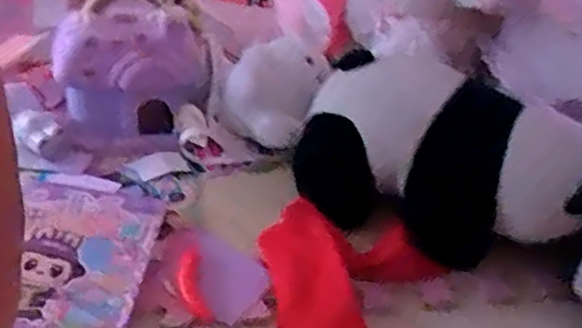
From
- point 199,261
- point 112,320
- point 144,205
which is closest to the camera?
point 112,320

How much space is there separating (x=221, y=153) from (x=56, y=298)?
30.0 centimetres

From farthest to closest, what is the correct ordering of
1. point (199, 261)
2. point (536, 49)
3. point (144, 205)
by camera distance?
point (536, 49) → point (144, 205) → point (199, 261)

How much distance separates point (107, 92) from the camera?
0.79m

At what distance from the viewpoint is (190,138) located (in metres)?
0.81

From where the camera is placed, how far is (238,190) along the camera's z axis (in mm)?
784

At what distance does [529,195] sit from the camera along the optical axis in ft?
2.15

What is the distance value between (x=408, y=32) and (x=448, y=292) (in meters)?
0.35

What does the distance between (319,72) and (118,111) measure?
0.26m

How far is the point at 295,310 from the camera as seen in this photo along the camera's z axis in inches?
23.67

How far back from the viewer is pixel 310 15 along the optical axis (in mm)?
954

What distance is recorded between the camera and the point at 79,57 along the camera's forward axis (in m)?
0.79

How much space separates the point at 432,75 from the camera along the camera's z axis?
2.312ft

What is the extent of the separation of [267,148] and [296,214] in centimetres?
13.4

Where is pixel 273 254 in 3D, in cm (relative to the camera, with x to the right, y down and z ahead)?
(-1.9, 9.6, 67.9)

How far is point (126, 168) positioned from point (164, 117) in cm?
7.9

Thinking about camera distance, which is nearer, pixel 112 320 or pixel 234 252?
pixel 112 320

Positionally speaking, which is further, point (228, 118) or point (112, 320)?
point (228, 118)

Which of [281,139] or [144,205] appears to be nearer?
[144,205]

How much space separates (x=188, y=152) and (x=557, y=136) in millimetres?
434

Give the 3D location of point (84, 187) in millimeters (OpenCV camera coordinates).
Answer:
(-223, 25, 697)

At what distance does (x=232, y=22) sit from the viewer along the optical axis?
3.187 ft

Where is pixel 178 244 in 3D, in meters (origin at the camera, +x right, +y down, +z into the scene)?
(-0.118, 0.084, 0.670)
